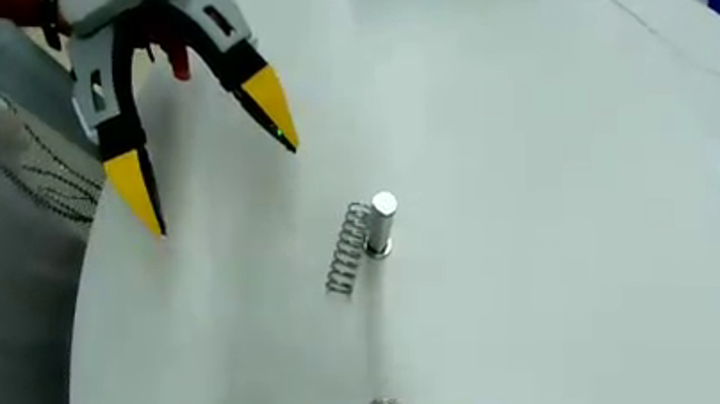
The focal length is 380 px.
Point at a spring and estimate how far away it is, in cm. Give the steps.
Position in the image: (350, 239)
Edges: (337, 293), (362, 204)
Size in pixels = √((362 - 337)² + (293 - 204)²) = 92 px
Actual size ≈ 5.4 cm
Distance = focal length × actual size / size in pixels = 380 × 5.4 / 92 = 22.3 cm
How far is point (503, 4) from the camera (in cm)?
33.1
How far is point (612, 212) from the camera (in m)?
0.250
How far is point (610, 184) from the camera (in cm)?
25.9
